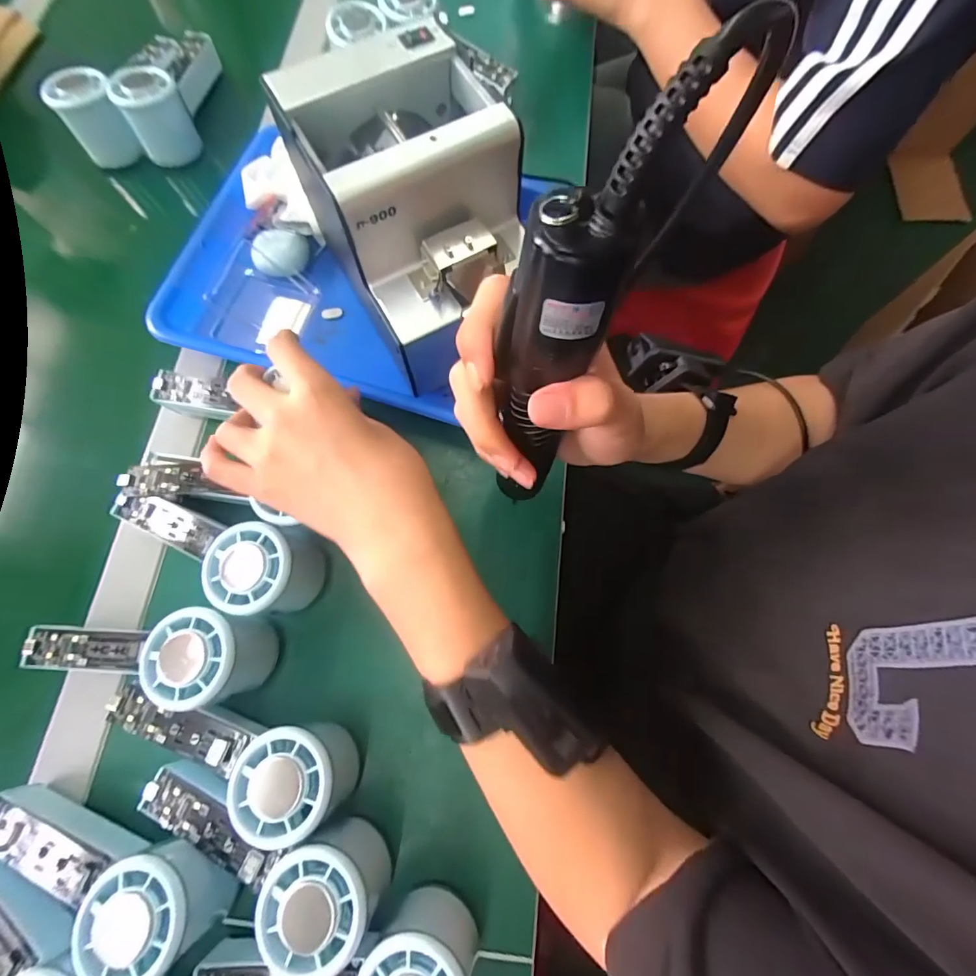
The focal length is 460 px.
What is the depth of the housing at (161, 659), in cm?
30.0
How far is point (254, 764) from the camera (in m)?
0.26
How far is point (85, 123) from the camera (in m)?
0.41
